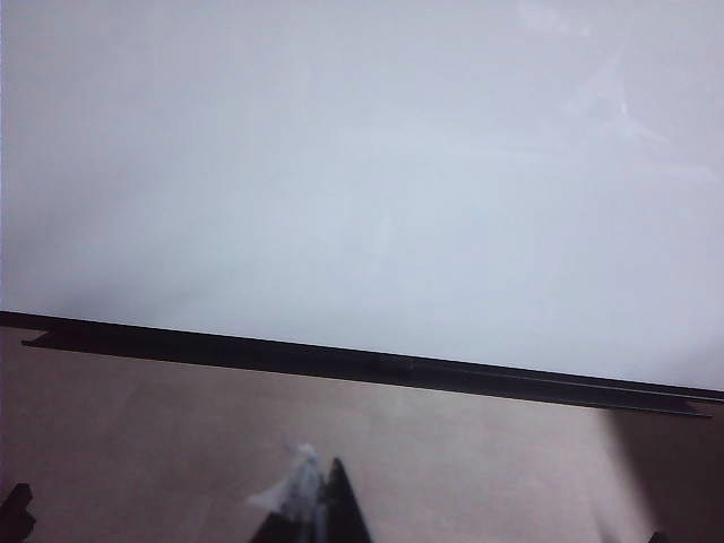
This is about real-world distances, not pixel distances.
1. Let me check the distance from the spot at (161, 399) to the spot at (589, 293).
Roughly 36.7 centimetres
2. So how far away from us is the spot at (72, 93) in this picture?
Roughly 37.5 centimetres
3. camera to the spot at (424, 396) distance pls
Roughly 44.6 centimetres
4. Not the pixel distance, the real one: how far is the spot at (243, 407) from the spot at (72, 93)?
Roughly 26.8 centimetres
